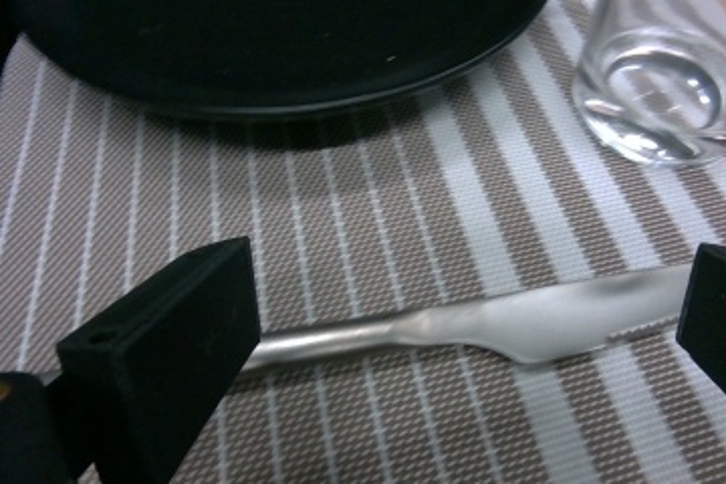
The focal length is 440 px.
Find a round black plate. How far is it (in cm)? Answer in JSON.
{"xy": [202, 57], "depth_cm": 16.1}
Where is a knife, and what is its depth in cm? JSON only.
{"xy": [541, 325], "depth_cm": 12.0}
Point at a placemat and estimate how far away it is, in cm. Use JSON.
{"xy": [444, 196], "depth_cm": 14.5}
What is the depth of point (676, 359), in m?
0.120
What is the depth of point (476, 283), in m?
0.130
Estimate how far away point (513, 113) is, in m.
0.164
